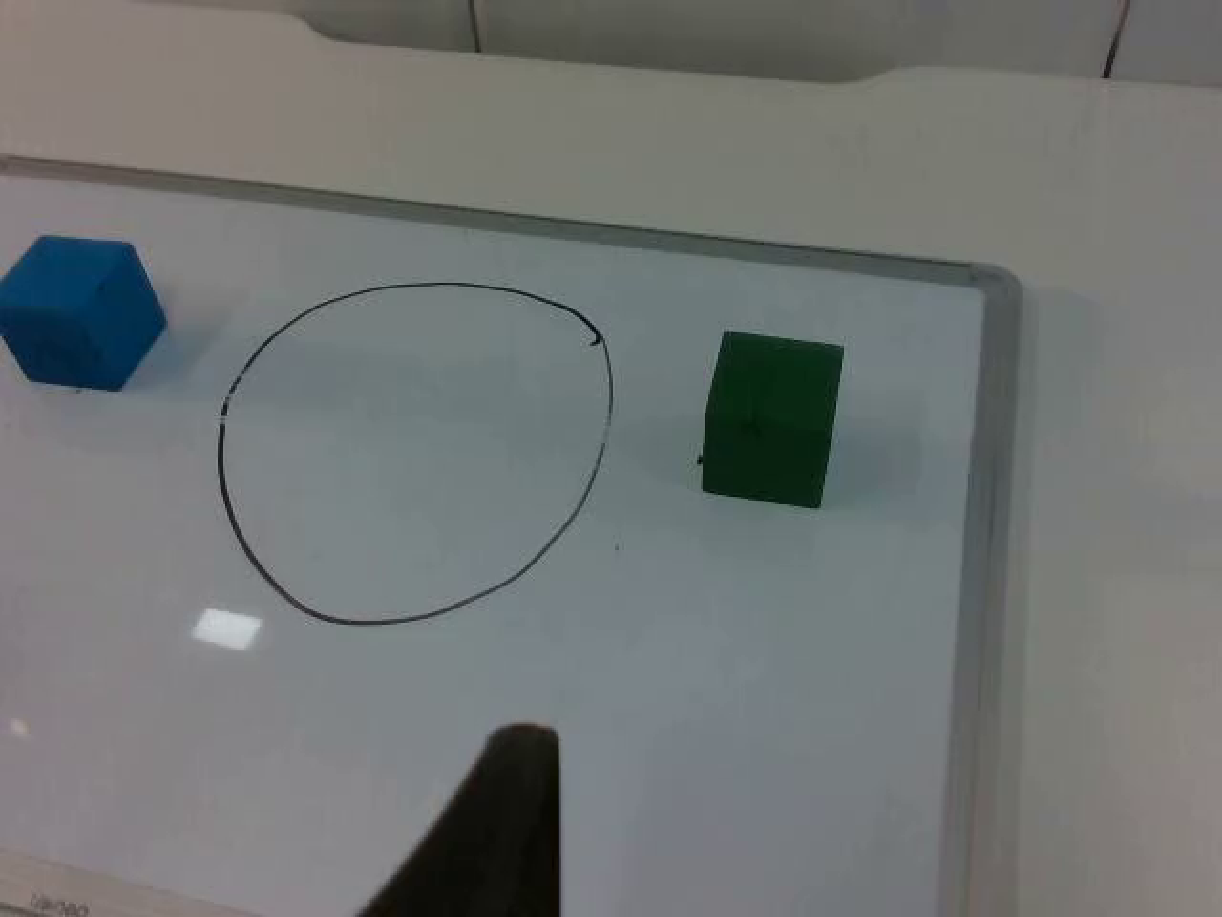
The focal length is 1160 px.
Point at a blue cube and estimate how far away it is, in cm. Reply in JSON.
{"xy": [77, 312], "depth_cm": 50.9}
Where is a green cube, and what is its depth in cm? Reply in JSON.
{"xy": [768, 419], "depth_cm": 44.5}
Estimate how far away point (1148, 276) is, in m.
0.562
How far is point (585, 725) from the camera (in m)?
0.417
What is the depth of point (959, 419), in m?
0.505
